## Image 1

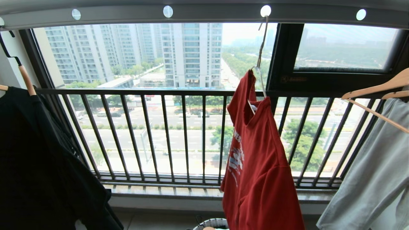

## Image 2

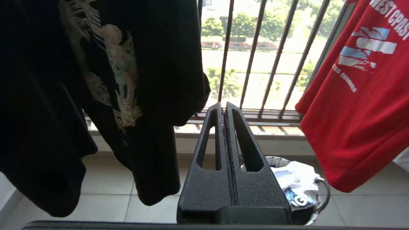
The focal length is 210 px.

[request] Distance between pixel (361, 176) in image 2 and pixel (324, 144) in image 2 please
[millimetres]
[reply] About 132 mm.
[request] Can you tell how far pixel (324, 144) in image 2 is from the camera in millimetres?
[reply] About 648 mm.
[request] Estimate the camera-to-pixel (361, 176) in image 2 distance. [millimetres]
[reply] About 549 mm.
